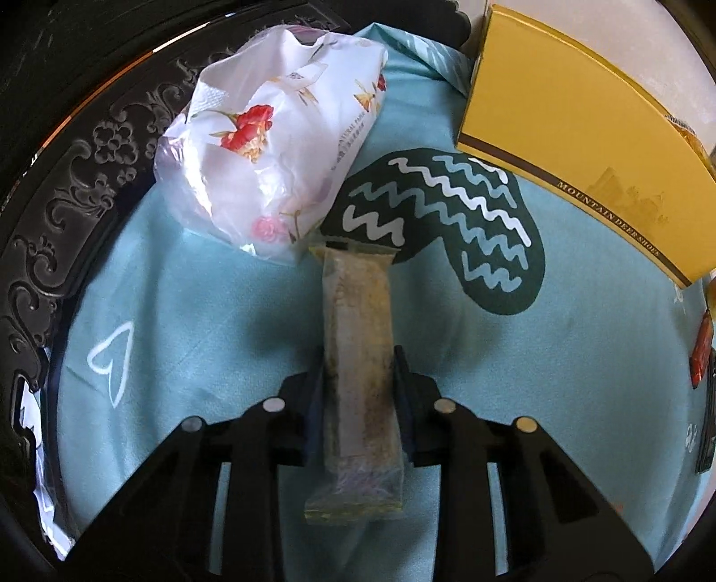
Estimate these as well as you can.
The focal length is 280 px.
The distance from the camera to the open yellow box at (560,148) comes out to 140 millimeters.
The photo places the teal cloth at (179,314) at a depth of 121 millimeters.
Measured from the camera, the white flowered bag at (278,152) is 121 millimeters away.
